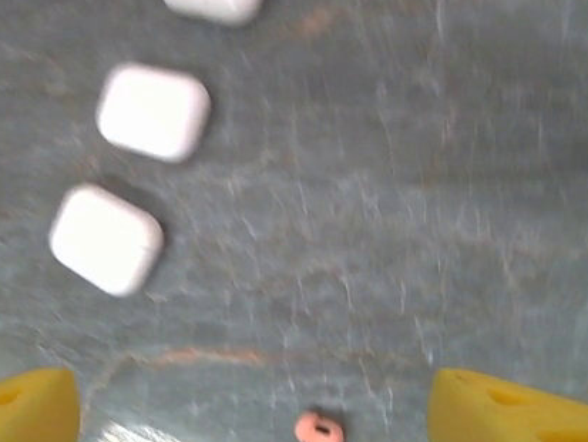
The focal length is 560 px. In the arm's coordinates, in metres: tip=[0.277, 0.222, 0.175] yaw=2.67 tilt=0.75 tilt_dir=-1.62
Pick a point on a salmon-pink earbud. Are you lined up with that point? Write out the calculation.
Salmon-pink earbud: pixel (319, 434)
Going straight down, the gripper lands at: (386, 341)
Error right in the picture ≈ -0.029 m
Error up in the picture ≈ -0.038 m
Picture right, in the arm's axes = (cos(yaw), sin(yaw)) = (cos(2.67), sin(2.67)) = (-0.891, 0.454)
Picture up, in the arm's axes = (-sin(yaw), cos(yaw)) = (-0.454, -0.891)
Move = error right * picture right + error up * picture up = -0.029 * (-0.891, 0.454) + (-0.038) * (-0.454, -0.891) = (0.043, 0.021) m
Goal = tip + move = (0.277, 0.222) + (0.043, 0.021) = (0.320, 0.243) m
Distance to move = sqrt(0.043^2 + 0.021^2) = 0.048 m
Lined up (within 0.02 m)? 0.048 >= 0.02, so no
